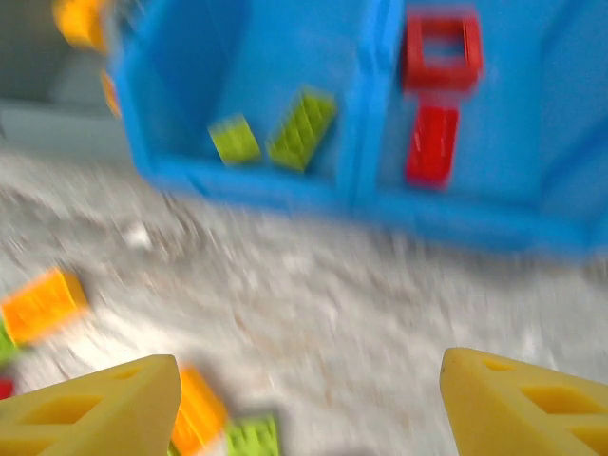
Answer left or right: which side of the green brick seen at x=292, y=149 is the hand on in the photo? Right
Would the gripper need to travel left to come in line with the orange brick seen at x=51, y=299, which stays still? Yep
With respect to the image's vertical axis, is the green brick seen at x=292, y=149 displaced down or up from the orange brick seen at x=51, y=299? Up
